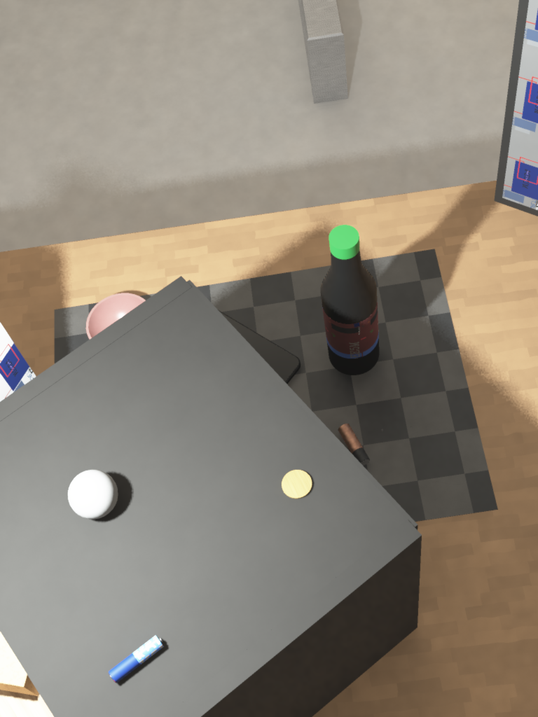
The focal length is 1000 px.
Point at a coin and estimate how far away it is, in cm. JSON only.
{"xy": [296, 484], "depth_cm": 81.4}
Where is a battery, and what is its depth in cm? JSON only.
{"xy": [354, 444], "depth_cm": 111.5}
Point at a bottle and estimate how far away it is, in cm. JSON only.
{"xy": [349, 306], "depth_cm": 104.9}
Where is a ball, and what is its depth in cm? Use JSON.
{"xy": [92, 494], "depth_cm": 79.1}
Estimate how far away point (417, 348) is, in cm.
118.2
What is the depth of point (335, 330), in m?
1.096
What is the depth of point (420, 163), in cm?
243.3
